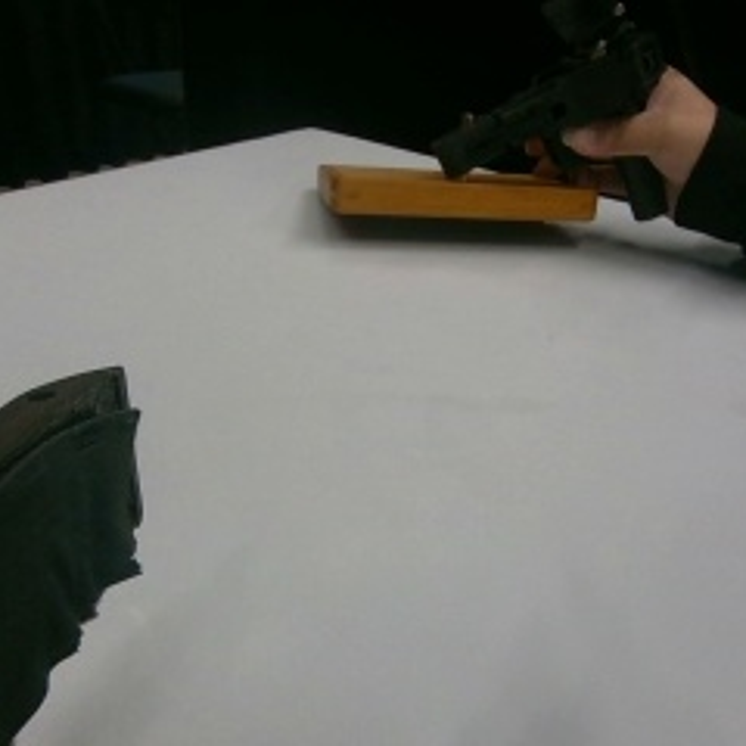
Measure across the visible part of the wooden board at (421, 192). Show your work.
Physical span ≈ 17.9 cm
Endpoints: (321, 188), (594, 201)
Span in the image = √((594 − 321)² + (201 − 188)²) = 273 px
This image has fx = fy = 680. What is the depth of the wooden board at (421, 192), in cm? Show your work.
Depth = focal length × physical span ÷ span in the image = 680 × 17.9 ÷ 273 = 44.6 cm
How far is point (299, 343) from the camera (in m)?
0.315
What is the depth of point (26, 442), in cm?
6.8
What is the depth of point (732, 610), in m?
0.203
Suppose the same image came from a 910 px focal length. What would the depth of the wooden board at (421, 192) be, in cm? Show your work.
Depth = focal length × physical span ÷ span in the image = 910 × 17.9 ÷ 273 = 59.7 cm
